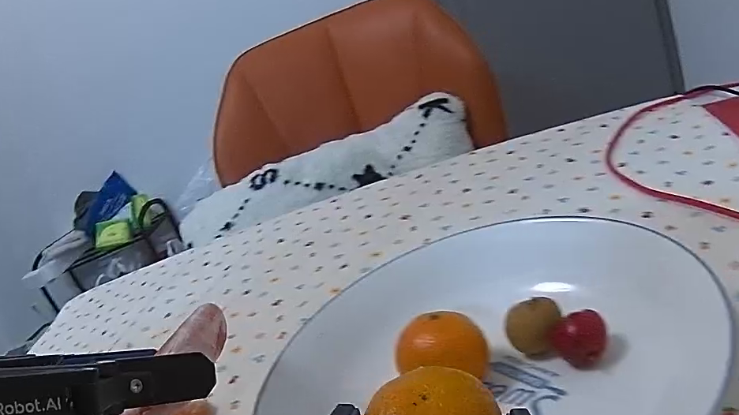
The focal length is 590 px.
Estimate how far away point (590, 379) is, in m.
0.252
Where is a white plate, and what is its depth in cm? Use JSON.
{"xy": [657, 386], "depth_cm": 22.6}
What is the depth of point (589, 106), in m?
1.914
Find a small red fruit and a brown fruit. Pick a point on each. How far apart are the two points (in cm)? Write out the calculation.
Small red fruit: at (578, 336), depth ≈ 25.2 cm
Brown fruit: at (530, 322), depth ≈ 26.9 cm
Gap in the image plane ≈ 2.0 cm
Depth gap = 26.9 - 25.2 = 1.7 cm
Distance = √(gap in the image plane² + depth gap²) = √(2.0² + 1.7²) = 2.6 cm
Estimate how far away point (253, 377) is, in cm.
35.4
